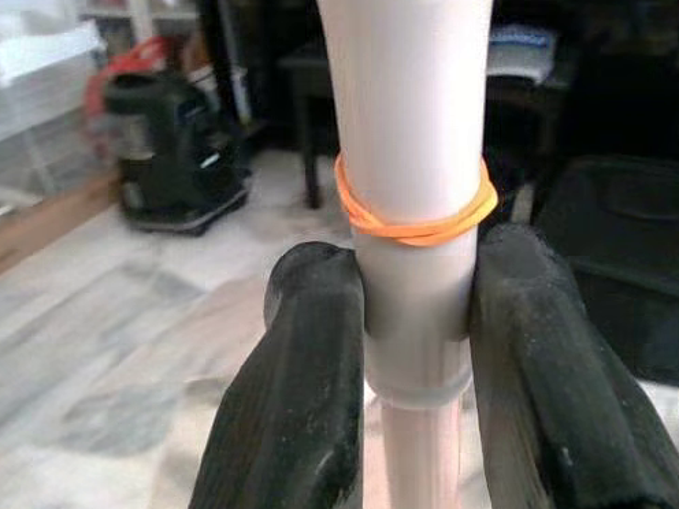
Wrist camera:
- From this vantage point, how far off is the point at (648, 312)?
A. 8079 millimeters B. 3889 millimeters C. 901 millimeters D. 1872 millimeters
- C
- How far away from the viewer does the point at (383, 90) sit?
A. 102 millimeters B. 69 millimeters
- B
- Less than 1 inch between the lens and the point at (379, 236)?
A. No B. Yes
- A
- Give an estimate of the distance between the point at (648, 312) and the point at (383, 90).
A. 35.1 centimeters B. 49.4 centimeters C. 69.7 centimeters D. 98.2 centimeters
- D
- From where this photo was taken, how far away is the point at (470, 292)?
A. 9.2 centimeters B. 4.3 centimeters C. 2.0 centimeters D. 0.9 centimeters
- A
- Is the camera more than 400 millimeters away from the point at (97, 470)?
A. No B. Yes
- B
